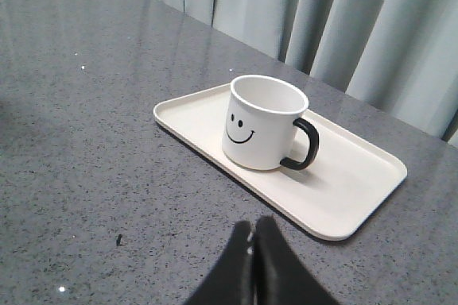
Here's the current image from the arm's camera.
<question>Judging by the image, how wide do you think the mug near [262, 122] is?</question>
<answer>A grasp on the mug near [262, 122] requires a jaw opening of about 10.5 centimetres.</answer>
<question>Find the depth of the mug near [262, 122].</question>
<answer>The z-distance from the camera to the mug near [262, 122] is 42.7 centimetres.</answer>
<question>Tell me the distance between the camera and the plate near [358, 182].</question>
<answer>The camera sees the plate near [358, 182] at a depth of 49.7 centimetres.</answer>
